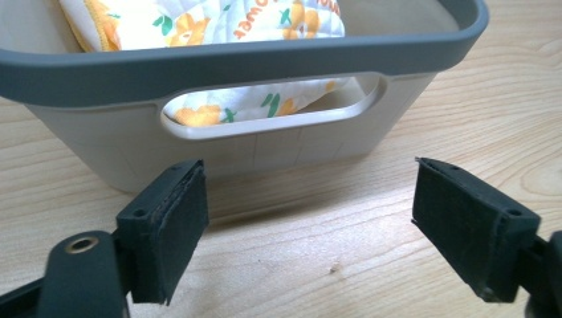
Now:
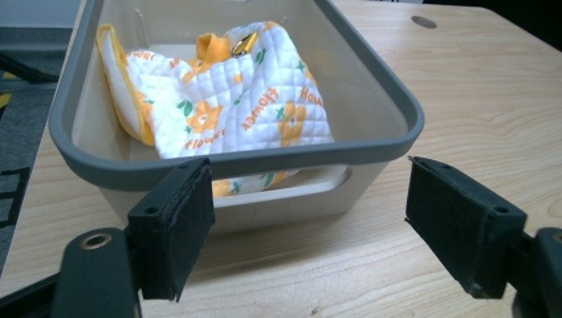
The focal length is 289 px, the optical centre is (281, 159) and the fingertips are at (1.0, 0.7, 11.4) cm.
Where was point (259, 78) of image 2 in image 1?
out of view
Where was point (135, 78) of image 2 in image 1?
out of view
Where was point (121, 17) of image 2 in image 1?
out of view
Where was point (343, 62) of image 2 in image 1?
out of view
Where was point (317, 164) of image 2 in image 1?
[337, 73]
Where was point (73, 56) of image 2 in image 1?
out of view
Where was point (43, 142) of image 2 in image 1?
out of view
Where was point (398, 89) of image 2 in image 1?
out of view
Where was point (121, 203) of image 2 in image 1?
[67, 130]
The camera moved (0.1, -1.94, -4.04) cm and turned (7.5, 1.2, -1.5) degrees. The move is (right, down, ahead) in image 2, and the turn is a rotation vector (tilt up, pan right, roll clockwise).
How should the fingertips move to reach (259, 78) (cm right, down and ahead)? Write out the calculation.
Match in image 1: out of view, so can't triangulate
Depth by eye ≈ 18.6 cm
Right of the camera = (x − centre x) × depth / focal length = (259 − 281) × 18.6 / 289 = -1.4 cm
Down from the camera = (y − centre y) × depth / focal length = (78 − 159) × 18.6 / 289 = -5.2 cm
From the fingertips = (right, down, depth) − fingertips = (-1.4, -5.2, 18.6) − (1.0, 0.7, 11.4) = (-2.4, -5.9, 7.2) cm
Would the fingertips close on that exact spot? no
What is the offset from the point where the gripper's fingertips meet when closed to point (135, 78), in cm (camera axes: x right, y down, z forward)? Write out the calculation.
Match in image 1: out of view, so can't triangulate
Depth by eye ≈ 20.8 cm
Right of the camera = (x − centre x) × depth / focal length = (135 − 281) × 20.8 / 289 = -10.5 cm
Down from the camera = (y − centre y) × depth / focal length = (78 − 159) × 20.8 / 289 = -5.8 cm
From the fingertips = (right, down, depth) − fingertips = (-10.5, -5.8, 20.8) − (1.0, 0.7, 11.4) = (-11.5, -6.5, 9.4) cm
Would the fingertips close on that exact spot? no
